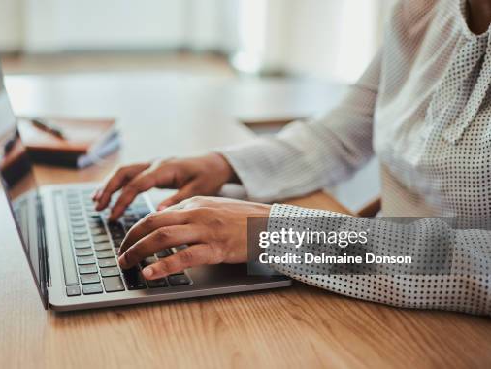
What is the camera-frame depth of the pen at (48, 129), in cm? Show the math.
Edge pixels: (30, 119), (66, 137)
Physical span across the line of sight ~ 8.2 cm
Span in pixels = sqrt((66 - 30)**2 + (137 - 119)**2) = 40 px
Focal length ~ 670 px
Distance = focal length * physical span / span in pixels = 670 * 8.2 / 40 = 137.3 cm
